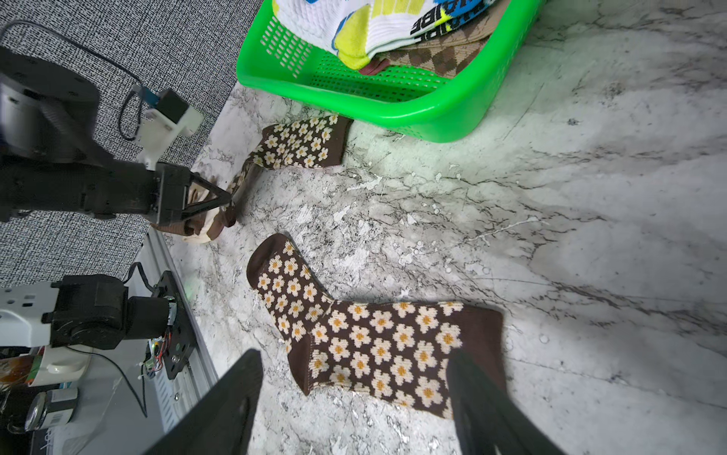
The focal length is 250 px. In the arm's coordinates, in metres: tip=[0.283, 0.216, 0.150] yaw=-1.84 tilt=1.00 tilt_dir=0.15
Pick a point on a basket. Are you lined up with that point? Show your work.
Basket: at (432, 108)
Where the gripper would land, going straight down: (447, 352)
Error right in the picture ≈ 0.033 m, after correcting for the viewing angle (in raw pixels, the point is left of the landing spot)
Error up in the picture ≈ 0.137 m
Picture right, in the arm's axes = (cos(yaw), sin(yaw)) = (cos(-1.84), sin(-1.84)) = (-0.266, -0.964)
Picture up, in the arm's axes = (-sin(yaw), cos(yaw)) = (0.964, -0.266)
Move = error right × picture right + error up × picture up = 0.033 × (-0.266, -0.964) + 0.137 × (0.964, -0.266) = (0.123, -0.068) m
Goal = tip + move = (0.283, 0.216) + (0.123, -0.068) = (0.406, 0.148) m
Length of the move = √(0.123² + (-0.068)²) = 0.141 m
Lined up (within 0.02 m)? 0.141 ≥ 0.02, so no
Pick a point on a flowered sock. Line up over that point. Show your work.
Flowered sock: at (377, 349)
Where the gripper would land, going straight down: (447, 352)
Error right in the picture ≈ -0.066 m
Error up in the picture ≈ 0.001 m
Picture right, in the arm's axes = (cos(yaw), sin(yaw)) = (cos(-1.84), sin(-1.84)) = (-0.266, -0.964)
Picture up, in the arm's axes = (-sin(yaw), cos(yaw)) = (0.964, -0.266)
Move = error right × picture right + error up × picture up = -0.066 × (-0.266, -0.964) + 0.001 × (0.964, -0.266) = (0.019, 0.063) m
Goal = tip + move = (0.283, 0.216) + (0.019, 0.063) = (0.302, 0.279) m
Length of the move = √(0.019² + 0.063²) = 0.066 m
Lined up before the move (within 0.02 m)? 0.066 ≥ 0.02, so no
